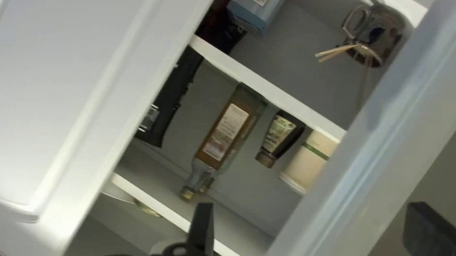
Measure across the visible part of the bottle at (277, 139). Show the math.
Real size ≈ 6.2 cm
Endpoints: (265, 132), (289, 147)
Size in the image = √((289 − 265)² + (147 − 132)²) = 28 px
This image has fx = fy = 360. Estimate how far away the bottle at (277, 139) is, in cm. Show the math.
Depth = focal length × real size ÷ size in the image = 360 × 6.2 ÷ 28 = 79.7 cm
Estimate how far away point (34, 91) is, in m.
0.545
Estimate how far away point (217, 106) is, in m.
0.956
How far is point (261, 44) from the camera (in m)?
0.882
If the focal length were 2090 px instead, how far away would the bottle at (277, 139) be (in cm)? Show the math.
Depth = focal length × real size ÷ size in the image = 2090 × 6.2 ÷ 28 = 462.8 cm
